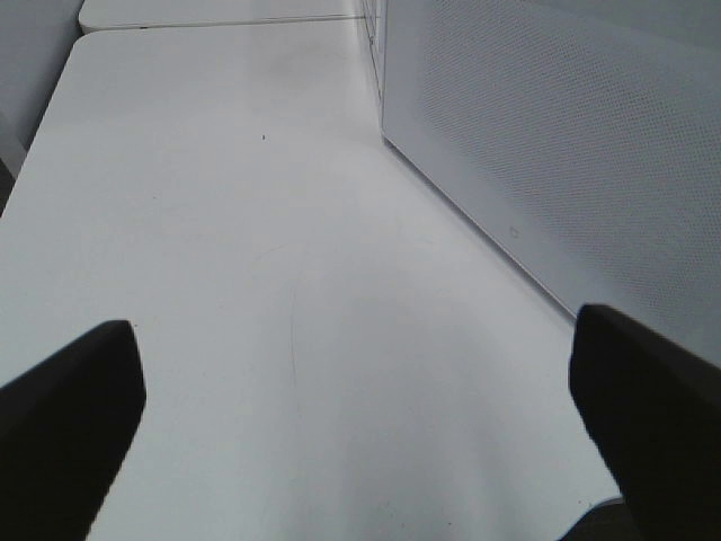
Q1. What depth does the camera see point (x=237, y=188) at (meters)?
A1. about 0.501 metres

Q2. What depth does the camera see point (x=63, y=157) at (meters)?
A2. about 0.530 metres

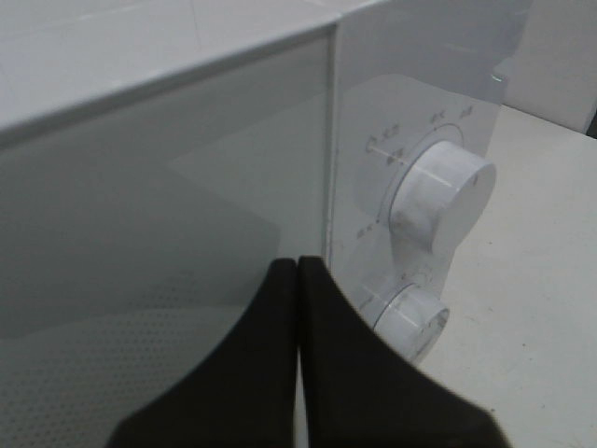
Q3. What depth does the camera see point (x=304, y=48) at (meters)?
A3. about 0.092 metres

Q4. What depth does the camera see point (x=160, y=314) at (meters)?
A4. about 0.099 metres

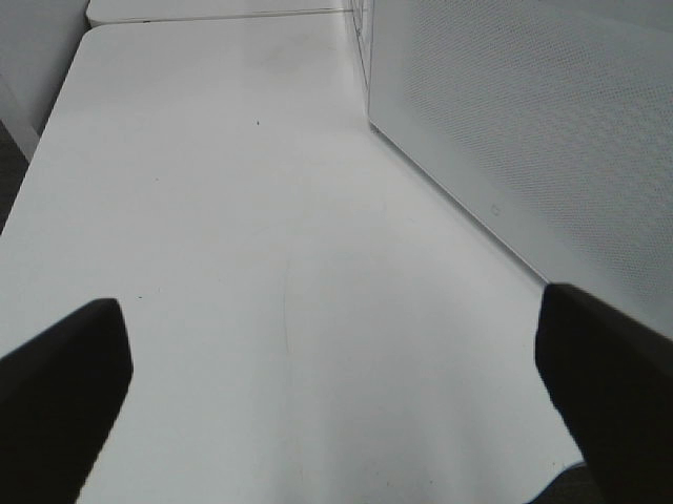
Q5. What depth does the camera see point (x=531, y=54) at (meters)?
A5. about 0.325 metres

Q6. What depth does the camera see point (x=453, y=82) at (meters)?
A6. about 0.400 metres

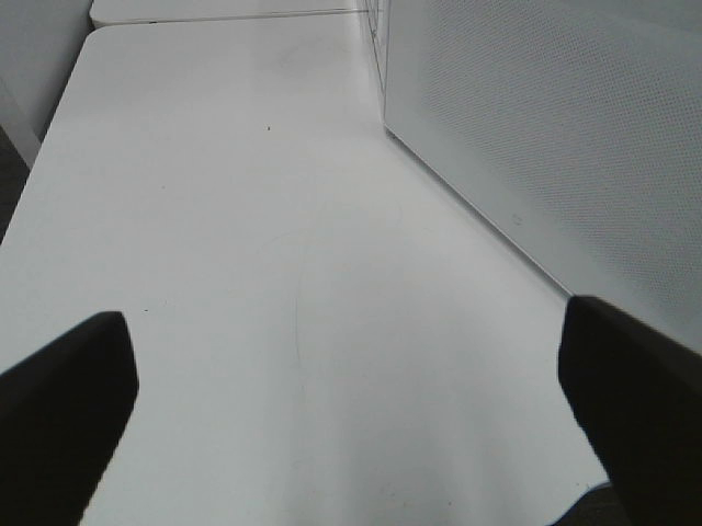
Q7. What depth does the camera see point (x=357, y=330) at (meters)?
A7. about 0.395 metres

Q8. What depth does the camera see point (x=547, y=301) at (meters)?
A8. about 0.411 metres

